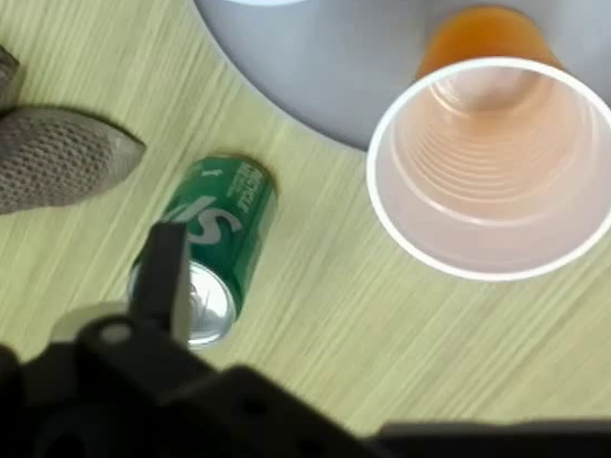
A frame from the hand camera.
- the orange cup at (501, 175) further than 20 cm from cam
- Yep.
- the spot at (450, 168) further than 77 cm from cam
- Nope.
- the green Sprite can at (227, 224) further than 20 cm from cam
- Yep.
